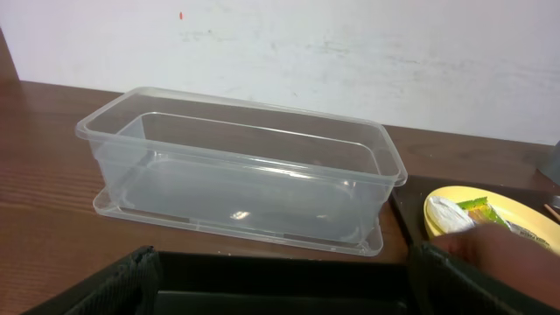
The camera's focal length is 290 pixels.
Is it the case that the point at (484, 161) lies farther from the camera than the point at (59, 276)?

yes

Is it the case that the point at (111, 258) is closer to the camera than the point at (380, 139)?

yes

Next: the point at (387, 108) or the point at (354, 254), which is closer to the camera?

the point at (354, 254)

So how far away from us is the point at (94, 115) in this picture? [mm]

approximately 282 mm

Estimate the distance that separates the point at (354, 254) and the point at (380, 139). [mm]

approximately 134 mm

